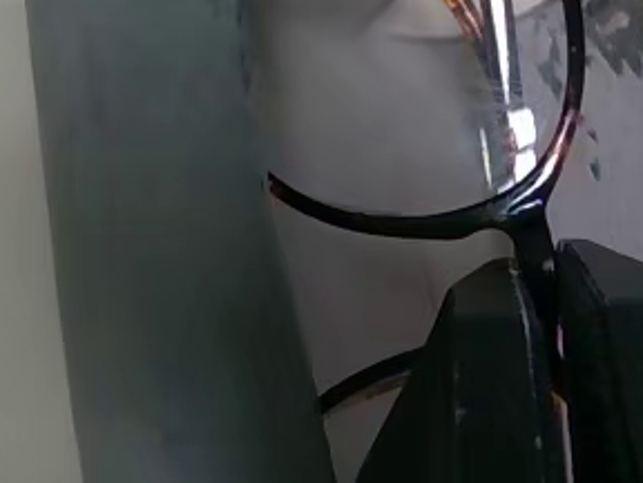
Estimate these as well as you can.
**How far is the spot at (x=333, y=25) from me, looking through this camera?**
0.130m

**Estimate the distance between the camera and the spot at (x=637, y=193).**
0.136m

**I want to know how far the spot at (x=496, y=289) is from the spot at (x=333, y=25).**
0.061m

